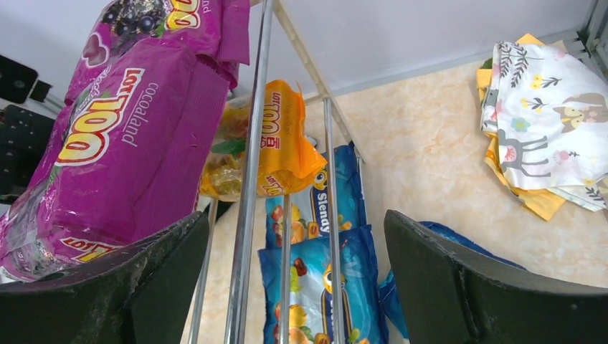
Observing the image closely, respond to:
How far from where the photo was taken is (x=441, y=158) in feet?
1.715

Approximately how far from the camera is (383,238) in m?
0.498

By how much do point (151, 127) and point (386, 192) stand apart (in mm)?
439

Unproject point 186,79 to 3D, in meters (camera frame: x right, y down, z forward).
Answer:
(-0.072, -0.057, 0.188)

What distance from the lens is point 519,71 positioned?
0.493 meters

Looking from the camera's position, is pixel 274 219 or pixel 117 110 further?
pixel 274 219

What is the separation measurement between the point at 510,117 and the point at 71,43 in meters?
0.875

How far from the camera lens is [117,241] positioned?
136 mm

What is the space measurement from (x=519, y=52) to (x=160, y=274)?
0.613 meters

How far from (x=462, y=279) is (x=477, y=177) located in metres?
0.467

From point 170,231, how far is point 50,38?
2.651 feet

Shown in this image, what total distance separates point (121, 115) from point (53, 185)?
1.74 inches

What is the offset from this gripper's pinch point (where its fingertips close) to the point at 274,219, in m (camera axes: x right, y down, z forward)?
(-0.048, 0.059, 0.394)

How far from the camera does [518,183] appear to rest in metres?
0.433

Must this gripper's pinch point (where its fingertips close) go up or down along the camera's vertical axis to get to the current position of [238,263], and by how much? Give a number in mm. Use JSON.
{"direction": "down", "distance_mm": 28}

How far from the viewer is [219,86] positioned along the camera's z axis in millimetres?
212

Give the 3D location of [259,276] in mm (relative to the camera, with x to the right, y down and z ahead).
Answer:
(-81, 185, 561)

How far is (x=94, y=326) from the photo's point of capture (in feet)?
0.219

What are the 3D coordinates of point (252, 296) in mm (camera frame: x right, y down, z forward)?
(-92, 217, 548)

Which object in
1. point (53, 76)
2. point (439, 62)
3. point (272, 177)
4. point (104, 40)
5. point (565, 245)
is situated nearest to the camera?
point (104, 40)

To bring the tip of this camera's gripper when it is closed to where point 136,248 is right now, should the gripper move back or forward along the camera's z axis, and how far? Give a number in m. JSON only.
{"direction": "back", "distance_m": 0.054}

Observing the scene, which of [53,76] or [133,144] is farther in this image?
[53,76]

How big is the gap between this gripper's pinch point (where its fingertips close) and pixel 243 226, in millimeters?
45

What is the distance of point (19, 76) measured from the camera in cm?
32.7

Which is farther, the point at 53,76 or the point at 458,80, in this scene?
the point at 53,76

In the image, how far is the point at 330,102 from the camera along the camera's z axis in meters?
0.431

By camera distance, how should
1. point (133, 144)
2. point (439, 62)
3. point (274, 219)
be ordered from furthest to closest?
point (439, 62), point (274, 219), point (133, 144)
